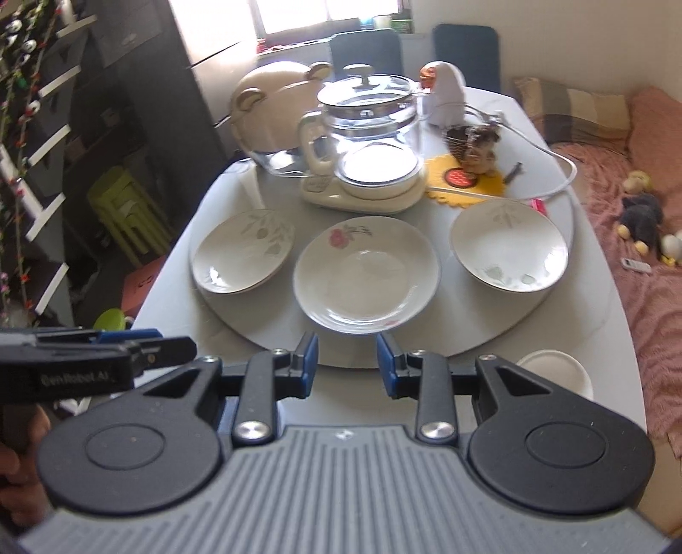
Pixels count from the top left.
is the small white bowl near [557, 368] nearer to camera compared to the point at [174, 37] Yes.
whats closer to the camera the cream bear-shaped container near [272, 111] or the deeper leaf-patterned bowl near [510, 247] deeper leaf-patterned bowl
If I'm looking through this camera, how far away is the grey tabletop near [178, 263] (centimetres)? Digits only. 60.1
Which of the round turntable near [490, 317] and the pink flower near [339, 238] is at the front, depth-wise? round turntable
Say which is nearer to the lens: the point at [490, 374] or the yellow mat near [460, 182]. point at [490, 374]
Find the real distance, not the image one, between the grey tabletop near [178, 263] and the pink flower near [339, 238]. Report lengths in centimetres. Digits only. 35.8
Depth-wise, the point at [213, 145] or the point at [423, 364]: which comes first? point at [423, 364]
